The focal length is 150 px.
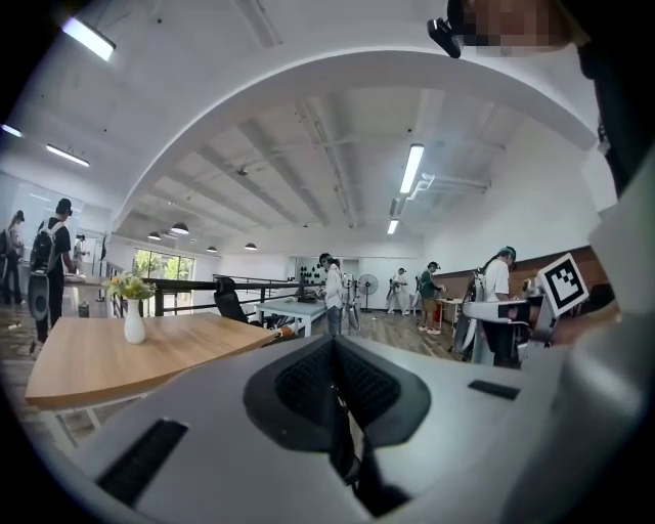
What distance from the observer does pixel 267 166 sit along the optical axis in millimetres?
3158

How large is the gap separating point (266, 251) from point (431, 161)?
23.171 ft

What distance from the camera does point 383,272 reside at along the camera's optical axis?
238.35 inches

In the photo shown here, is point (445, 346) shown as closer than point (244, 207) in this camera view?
Yes

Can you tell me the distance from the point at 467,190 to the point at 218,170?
5826 millimetres

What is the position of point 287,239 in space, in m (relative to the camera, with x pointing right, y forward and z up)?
(-1.931, 7.096, 1.016)

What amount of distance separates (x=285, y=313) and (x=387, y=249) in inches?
211.29

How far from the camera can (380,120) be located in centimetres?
183.2

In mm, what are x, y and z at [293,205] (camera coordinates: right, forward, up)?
(-1328, 5608, 2141)

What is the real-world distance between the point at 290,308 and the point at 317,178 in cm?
336.1

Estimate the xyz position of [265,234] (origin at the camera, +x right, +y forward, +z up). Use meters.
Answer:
(-3.098, 7.306, 1.325)

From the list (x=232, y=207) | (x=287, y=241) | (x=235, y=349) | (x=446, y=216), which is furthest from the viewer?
(x=287, y=241)

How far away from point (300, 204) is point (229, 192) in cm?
250.7

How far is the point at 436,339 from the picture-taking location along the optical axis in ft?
8.431

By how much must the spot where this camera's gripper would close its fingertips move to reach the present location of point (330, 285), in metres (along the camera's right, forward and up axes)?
(0.018, 2.141, -0.290)

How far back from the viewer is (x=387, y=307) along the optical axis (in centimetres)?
582.0

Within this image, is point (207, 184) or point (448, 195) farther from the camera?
point (207, 184)

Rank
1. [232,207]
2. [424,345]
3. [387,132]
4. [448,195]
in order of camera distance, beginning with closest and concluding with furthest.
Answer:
1. [387,132]
2. [424,345]
3. [448,195]
4. [232,207]

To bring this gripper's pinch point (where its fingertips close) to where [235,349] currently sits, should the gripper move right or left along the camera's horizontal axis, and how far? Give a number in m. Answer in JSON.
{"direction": "left", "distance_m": 0.461}

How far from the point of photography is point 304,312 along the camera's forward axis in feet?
5.686

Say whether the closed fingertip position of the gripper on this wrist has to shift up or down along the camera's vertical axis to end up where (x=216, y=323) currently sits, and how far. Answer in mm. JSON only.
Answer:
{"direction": "down", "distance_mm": 397}

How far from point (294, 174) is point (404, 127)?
2.763m

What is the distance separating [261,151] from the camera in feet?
8.565

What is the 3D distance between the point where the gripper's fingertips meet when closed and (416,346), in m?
3.111

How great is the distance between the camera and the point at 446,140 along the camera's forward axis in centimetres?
180.9

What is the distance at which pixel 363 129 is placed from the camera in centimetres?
206.9

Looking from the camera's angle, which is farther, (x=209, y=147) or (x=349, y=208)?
(x=349, y=208)
